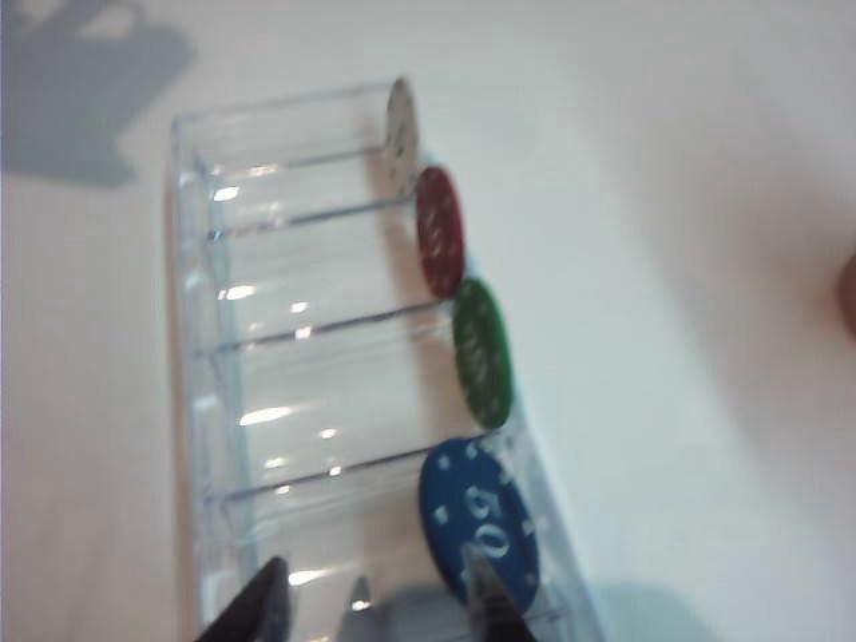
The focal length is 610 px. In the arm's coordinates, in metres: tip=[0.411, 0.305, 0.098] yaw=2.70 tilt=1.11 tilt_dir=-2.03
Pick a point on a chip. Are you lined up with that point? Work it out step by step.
Chip: pixel (478, 523)
Where the gripper would land if lowered vertically: (387, 602)
Offset right in the picture ≈ 0.017 m
Offset up in the picture ≈ 0.010 m
Picture right, in the arm's axes = (cos(yaw), sin(yaw)) = (cos(2.70), sin(2.70)) = (-0.904, 0.427)
Picture up, in the arm's axes = (-sin(yaw), cos(yaw)) = (-0.427, -0.904)
Move = offset right · picture right + offset up · picture up = 0.017 · (-0.904, 0.427) + 0.010 · (-0.427, -0.904) = (-0.020, -0.002) m
New position = tip + move = (0.411, 0.305) + (-0.020, -0.002) = (0.391, 0.303) m
Distance to move = √((-0.020)² + (-0.002)²) = 0.02010 m
Lined up (within 0.02 m)? 0.02010 ≥ 0.02, so no
